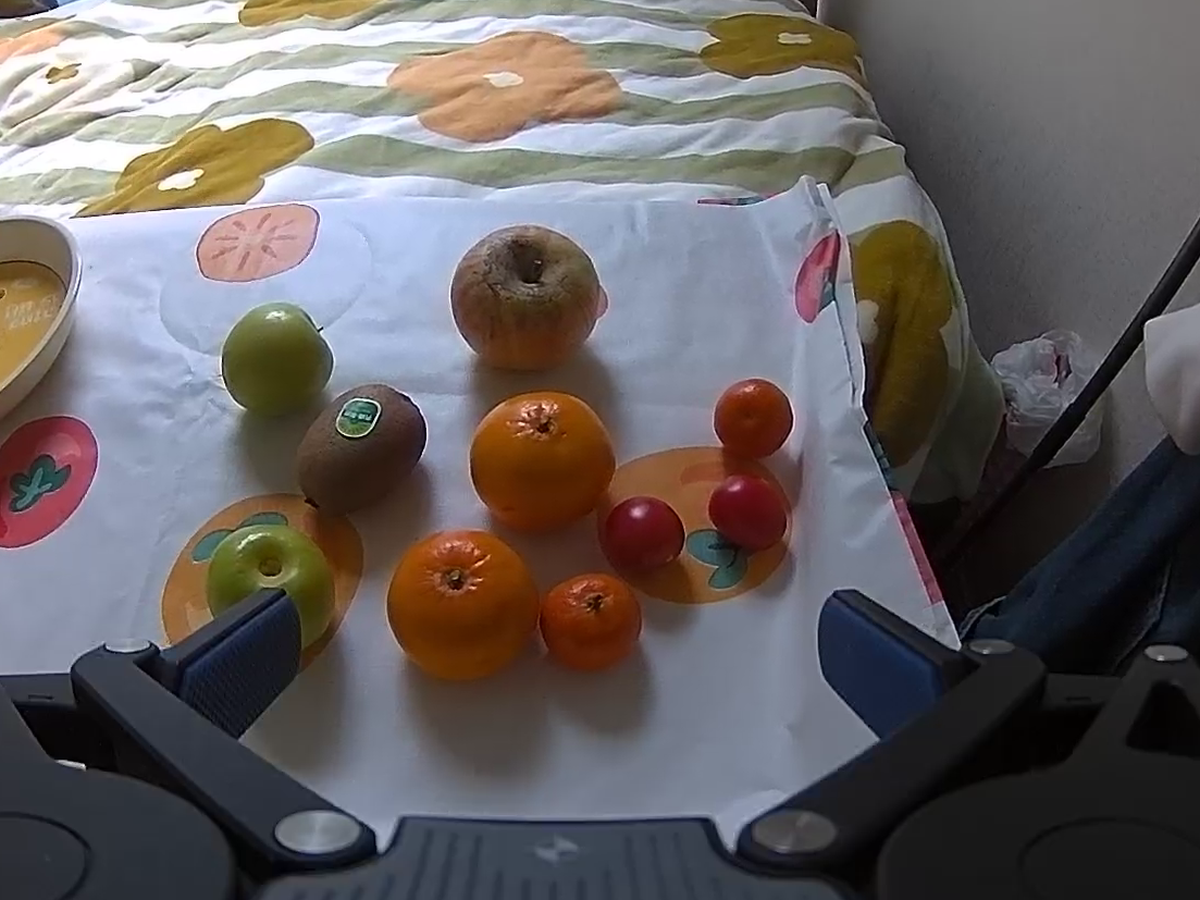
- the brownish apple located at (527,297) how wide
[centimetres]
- 7.3 centimeters
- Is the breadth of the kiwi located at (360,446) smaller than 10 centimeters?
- Yep
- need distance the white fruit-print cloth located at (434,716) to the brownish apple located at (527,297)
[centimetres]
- 19.1 centimeters
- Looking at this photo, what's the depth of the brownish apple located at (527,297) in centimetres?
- 37.6 centimeters
